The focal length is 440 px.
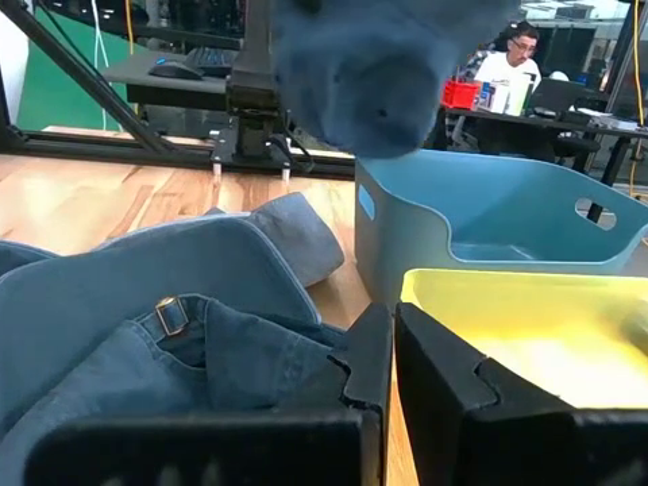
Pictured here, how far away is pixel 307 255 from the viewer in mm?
351

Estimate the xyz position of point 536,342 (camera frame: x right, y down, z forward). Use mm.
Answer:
(193, 90, 382)

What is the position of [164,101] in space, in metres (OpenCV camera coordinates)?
(-0.383, -0.340, 1.078)

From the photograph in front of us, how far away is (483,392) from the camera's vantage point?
6.1 centimetres

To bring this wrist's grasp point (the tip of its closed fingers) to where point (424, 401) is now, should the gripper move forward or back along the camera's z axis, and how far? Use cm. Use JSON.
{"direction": "back", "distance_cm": 3.3}

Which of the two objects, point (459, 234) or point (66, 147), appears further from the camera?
point (66, 147)

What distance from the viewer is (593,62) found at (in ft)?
11.997

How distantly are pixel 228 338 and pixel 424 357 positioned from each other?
7.87 inches

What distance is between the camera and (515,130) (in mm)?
2665

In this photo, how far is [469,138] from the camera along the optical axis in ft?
10.125

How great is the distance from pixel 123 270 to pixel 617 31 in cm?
460.7

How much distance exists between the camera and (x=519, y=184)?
0.527 m

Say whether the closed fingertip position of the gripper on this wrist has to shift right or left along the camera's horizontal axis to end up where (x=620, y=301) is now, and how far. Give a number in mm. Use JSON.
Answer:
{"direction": "right", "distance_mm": 255}

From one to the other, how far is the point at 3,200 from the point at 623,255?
66.0 cm

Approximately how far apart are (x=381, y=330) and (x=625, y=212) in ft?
1.448

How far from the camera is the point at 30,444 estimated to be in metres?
0.189

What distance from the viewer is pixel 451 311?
1.189ft

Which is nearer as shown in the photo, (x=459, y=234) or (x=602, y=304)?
(x=602, y=304)

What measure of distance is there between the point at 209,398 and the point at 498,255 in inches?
15.90

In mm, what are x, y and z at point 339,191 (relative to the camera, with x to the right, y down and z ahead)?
(26, -83, 702)

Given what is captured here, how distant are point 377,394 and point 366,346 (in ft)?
0.055

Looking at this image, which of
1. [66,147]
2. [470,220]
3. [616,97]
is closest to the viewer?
[470,220]

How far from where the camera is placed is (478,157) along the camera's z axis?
50.6 cm

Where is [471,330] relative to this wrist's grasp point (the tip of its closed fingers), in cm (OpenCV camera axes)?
(11.1, 5.7, 26.6)

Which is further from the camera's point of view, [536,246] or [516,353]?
[536,246]

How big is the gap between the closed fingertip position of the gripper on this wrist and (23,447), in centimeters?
17.4

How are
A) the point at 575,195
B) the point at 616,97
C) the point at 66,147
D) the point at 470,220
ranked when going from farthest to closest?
the point at 616,97 → the point at 66,147 → the point at 470,220 → the point at 575,195
